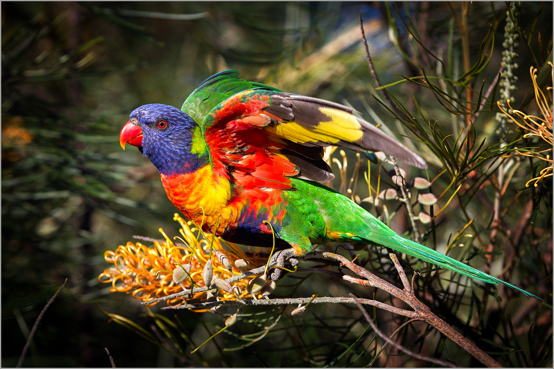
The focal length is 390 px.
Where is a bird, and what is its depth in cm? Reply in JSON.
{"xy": [269, 170], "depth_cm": 26.4}
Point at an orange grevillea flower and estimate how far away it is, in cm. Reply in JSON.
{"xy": [167, 258], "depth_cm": 25.5}
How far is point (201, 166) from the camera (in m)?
0.259
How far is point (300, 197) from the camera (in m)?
0.268
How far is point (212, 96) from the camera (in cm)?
27.1
